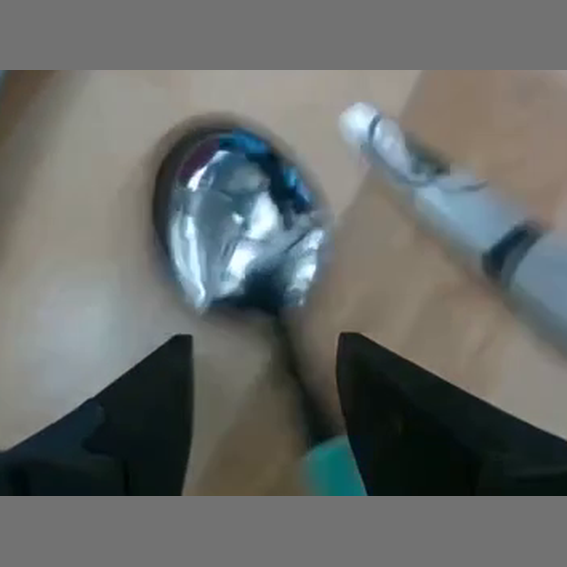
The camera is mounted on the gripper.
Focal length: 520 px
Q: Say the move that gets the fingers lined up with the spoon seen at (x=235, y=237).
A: Left 0.3 in, then up 0.8 in
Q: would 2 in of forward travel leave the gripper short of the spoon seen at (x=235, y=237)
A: Nope
